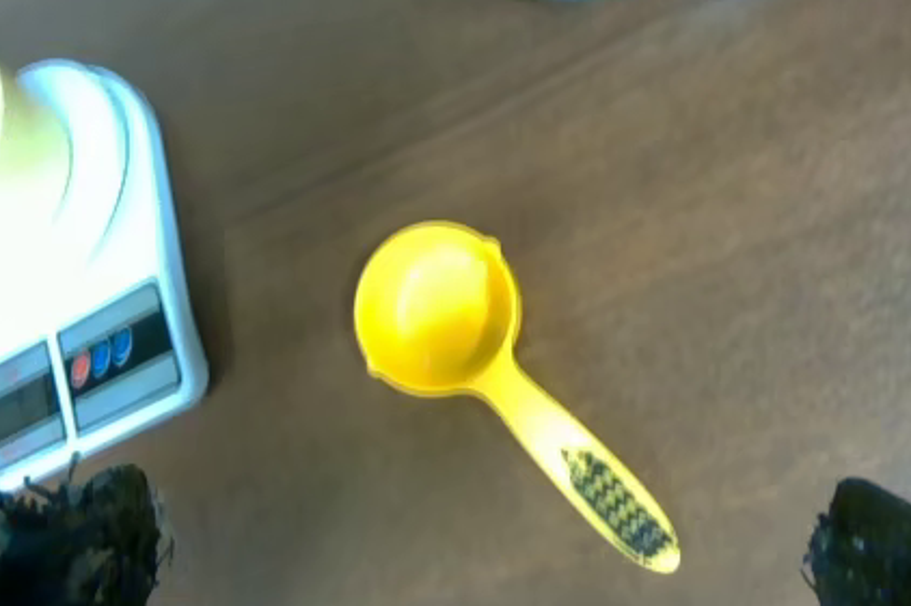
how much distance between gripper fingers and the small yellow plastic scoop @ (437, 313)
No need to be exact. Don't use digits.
nineteen centimetres
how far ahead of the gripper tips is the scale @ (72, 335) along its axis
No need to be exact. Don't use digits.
twenty-three centimetres
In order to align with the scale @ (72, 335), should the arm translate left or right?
left
